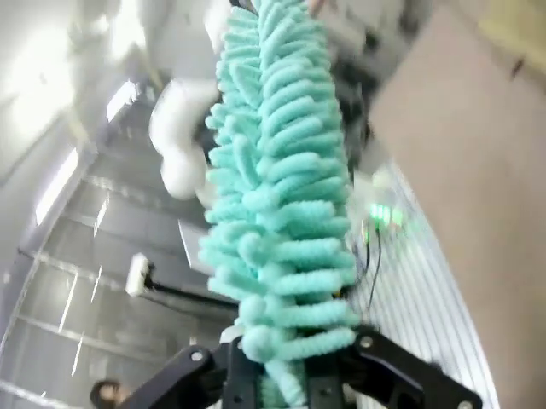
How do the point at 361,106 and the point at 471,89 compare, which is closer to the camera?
the point at 471,89
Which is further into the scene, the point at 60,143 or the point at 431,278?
the point at 60,143
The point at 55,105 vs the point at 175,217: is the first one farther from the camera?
no
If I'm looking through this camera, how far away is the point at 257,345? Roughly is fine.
about 0.1 m
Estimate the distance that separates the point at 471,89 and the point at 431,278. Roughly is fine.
about 0.5 m
